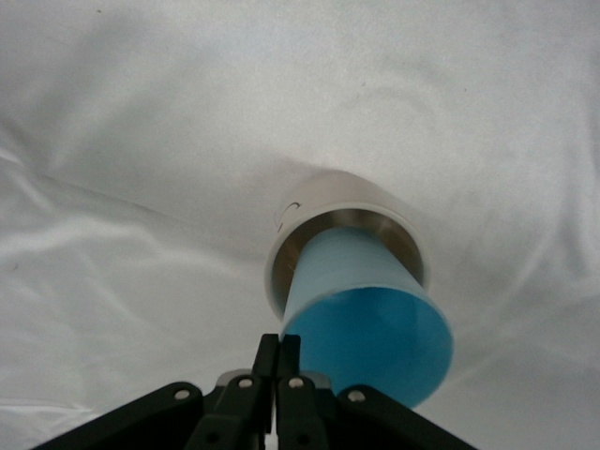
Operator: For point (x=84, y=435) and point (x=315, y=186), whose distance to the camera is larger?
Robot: point (x=315, y=186)
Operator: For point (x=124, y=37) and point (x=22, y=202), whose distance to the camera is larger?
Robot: point (x=22, y=202)
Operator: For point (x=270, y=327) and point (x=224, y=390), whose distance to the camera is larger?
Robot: point (x=270, y=327)
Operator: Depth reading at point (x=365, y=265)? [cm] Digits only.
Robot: 16.6
